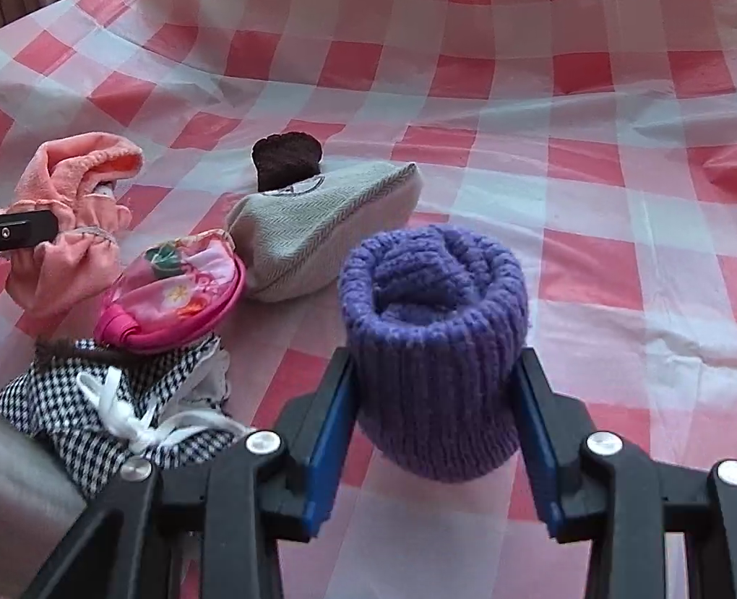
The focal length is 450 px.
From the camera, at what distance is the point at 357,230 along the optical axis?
0.20m

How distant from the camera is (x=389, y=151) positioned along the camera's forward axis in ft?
1.03

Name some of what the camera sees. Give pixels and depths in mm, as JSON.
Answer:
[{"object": "pink floral pouch", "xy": [177, 295], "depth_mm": 169}, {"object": "houndstooth drawstring bag", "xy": [69, 404], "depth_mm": 129}]

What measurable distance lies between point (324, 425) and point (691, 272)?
0.719 feet

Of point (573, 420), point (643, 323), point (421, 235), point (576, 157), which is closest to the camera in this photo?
point (573, 420)

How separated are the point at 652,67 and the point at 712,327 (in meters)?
0.25

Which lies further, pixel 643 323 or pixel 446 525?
pixel 643 323

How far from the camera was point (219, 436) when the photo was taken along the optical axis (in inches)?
6.30

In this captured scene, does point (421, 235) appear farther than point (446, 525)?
No

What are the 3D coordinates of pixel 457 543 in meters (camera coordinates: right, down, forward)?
(0.028, 0.090, 0.142)

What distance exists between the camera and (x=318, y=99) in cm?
38.7

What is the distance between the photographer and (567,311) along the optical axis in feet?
0.66

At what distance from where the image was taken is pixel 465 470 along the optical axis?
122 millimetres

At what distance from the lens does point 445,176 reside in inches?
11.23

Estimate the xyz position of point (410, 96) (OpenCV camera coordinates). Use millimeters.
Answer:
(34, -183, 370)

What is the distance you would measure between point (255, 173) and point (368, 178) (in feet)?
0.50

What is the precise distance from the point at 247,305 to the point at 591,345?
17.4 centimetres

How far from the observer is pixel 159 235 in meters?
0.29
